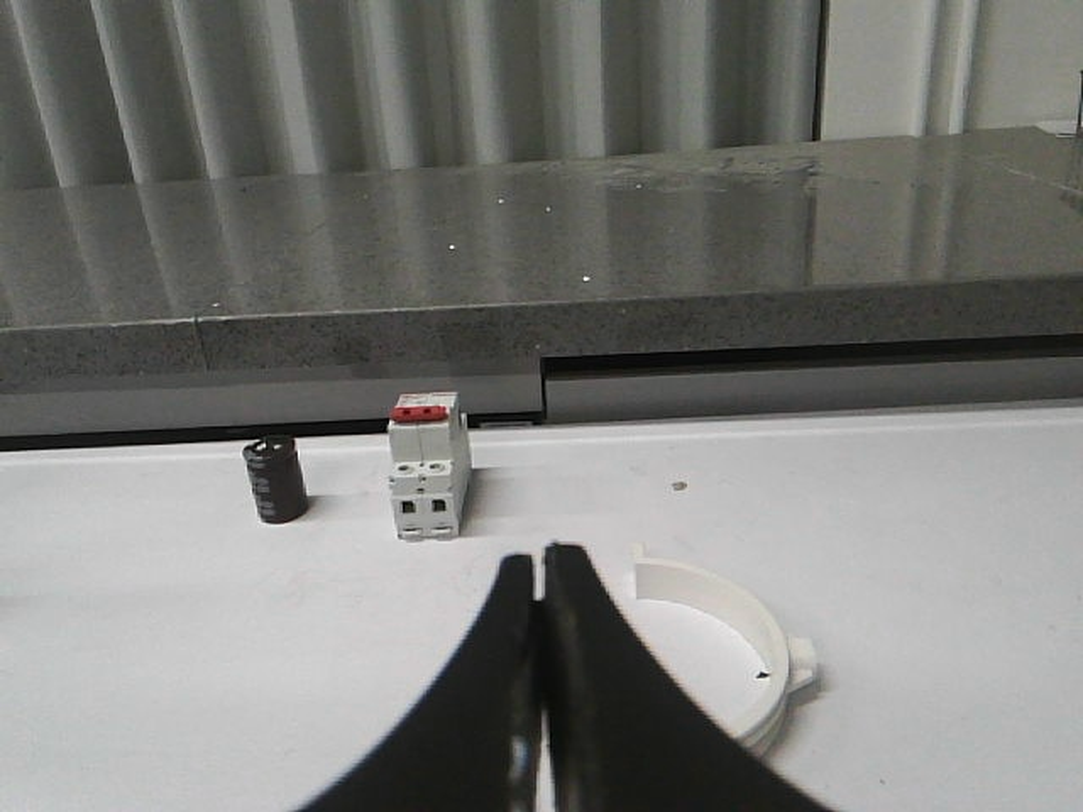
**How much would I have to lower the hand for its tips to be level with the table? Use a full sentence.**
The tool tip's height over the table is 194 mm.

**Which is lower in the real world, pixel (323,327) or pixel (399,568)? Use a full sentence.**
Of pixel (323,327) and pixel (399,568), pixel (399,568) is lower.

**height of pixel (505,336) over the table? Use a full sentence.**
Measured up from the table, pixel (505,336) is at 74 mm.

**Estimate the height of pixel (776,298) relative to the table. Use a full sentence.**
Relative to the table, the height of pixel (776,298) is 90 mm.

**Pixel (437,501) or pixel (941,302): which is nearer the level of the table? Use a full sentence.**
The one that's lower is pixel (437,501).

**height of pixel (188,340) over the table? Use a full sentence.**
Pixel (188,340) is 84 mm above the table.

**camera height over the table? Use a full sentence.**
The lens's height over the table is 271 mm.

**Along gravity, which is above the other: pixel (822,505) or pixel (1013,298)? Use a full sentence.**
The one that's higher is pixel (1013,298).

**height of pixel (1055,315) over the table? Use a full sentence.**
Pixel (1055,315) is 67 mm above the table.

